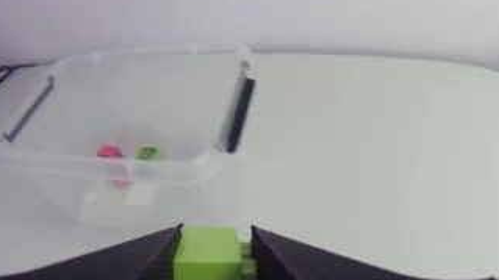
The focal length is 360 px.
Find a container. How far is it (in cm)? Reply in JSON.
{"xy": [118, 138], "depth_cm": 57.2}
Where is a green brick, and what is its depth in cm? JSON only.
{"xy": [208, 254], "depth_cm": 9.6}
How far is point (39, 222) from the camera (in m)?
0.498
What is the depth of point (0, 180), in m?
0.593
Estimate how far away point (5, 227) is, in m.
0.506
